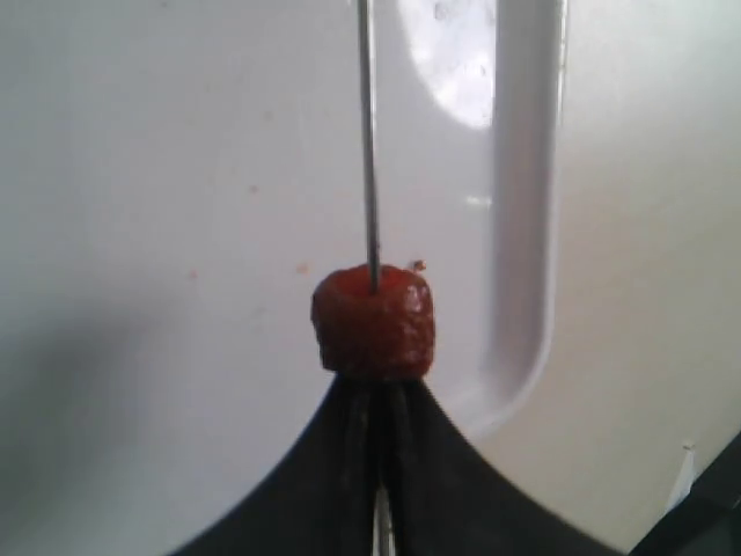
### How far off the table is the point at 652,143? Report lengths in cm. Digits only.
0.0

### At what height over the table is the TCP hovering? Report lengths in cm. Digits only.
3.8

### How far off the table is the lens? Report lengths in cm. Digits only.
12.2

